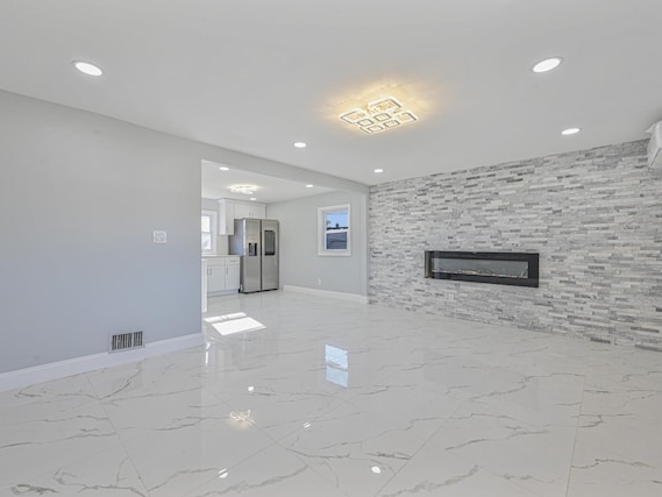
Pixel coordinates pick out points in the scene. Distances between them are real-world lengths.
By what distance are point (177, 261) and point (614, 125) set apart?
4.62m

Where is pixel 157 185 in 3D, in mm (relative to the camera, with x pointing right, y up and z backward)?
(-1805, 653, -3288)

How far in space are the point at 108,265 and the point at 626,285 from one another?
216 inches

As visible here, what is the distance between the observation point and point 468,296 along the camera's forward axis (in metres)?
4.96

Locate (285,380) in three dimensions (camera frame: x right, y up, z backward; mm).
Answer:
(-384, -1103, -2681)

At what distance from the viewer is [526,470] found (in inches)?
63.9

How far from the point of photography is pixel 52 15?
5.36ft

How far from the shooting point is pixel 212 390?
2477 millimetres

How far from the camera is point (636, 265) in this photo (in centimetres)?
364

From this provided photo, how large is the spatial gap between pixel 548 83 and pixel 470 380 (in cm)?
237

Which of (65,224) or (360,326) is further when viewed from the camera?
(360,326)

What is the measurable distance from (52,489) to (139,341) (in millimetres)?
1816

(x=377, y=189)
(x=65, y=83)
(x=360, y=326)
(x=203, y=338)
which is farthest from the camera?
(x=377, y=189)

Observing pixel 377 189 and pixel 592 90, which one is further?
pixel 377 189

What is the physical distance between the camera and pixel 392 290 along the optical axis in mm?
5944

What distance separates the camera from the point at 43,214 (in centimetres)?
261

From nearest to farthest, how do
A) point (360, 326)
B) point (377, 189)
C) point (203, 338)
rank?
point (203, 338), point (360, 326), point (377, 189)

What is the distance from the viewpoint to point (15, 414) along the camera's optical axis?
2.08 metres

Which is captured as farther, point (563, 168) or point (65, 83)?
point (563, 168)

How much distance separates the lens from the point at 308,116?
115 inches

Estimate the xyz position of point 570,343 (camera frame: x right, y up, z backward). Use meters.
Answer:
(2.78, -1.11, -3.81)

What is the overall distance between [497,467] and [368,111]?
8.41ft

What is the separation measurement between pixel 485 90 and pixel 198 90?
2.18m
